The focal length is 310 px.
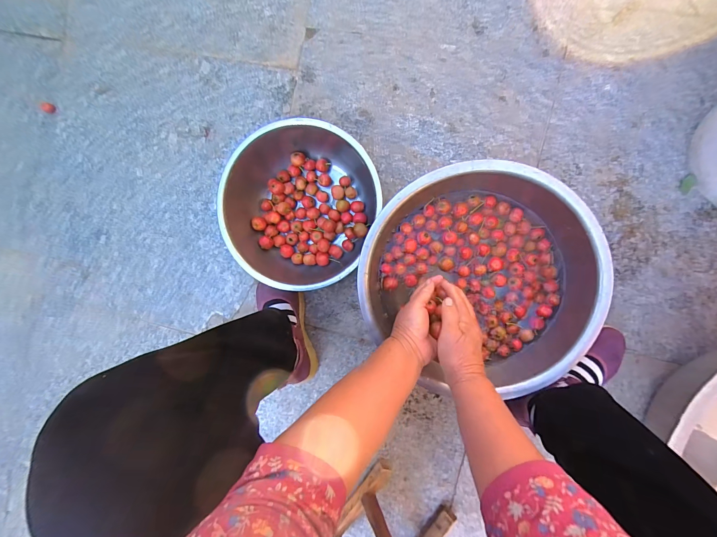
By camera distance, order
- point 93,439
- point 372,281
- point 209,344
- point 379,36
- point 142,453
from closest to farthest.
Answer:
point 93,439, point 142,453, point 209,344, point 372,281, point 379,36

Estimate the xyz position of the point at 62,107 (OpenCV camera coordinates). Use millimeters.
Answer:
(-760, -412, 797)

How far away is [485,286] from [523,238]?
0.109 metres

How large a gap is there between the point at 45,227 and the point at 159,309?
41.8 cm

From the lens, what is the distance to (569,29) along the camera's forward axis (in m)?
0.581

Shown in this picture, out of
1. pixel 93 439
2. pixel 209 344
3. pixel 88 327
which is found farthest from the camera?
pixel 88 327

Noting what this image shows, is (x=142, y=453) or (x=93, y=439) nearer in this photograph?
(x=93, y=439)

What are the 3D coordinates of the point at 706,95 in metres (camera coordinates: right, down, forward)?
(0.618, -0.306, 0.552)

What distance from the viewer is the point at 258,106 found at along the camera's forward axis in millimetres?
682

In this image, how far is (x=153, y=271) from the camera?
0.751 m

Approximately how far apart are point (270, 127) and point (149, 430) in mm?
475

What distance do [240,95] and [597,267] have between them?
0.768 meters

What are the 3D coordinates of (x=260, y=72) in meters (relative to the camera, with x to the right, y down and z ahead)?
(-0.214, -0.427, 0.678)

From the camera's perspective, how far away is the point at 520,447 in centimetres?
32.8

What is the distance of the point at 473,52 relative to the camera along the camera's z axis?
607mm

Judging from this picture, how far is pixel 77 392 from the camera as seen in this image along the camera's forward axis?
0.235m

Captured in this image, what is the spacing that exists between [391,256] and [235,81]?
0.527 m

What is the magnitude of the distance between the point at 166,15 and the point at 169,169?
0.356 m

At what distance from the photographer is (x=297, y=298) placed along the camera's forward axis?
636 mm

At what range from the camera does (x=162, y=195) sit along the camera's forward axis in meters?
0.739

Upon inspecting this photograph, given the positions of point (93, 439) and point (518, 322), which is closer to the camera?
point (93, 439)

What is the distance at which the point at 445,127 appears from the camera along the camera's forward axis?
616 mm

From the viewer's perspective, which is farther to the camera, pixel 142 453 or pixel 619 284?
pixel 619 284
